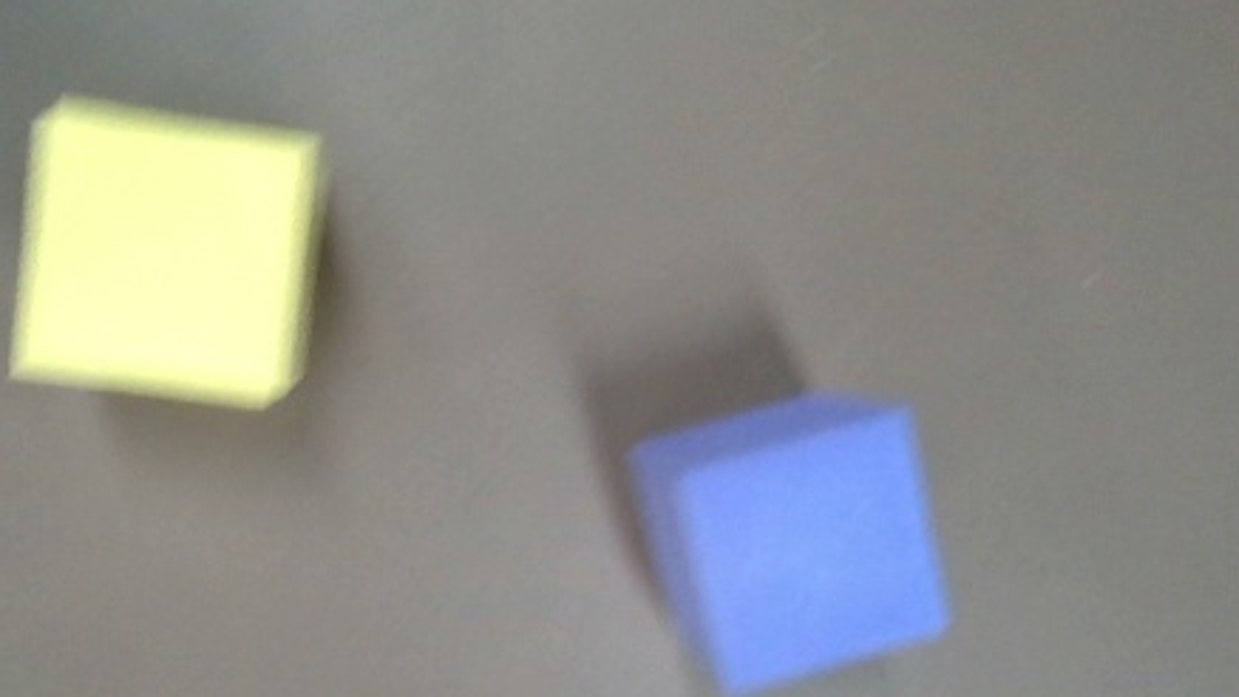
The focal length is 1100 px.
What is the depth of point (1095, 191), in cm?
32.6
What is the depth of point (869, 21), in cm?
31.5
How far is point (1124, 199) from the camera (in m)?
0.33
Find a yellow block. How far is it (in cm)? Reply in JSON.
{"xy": [171, 230], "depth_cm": 25.2}
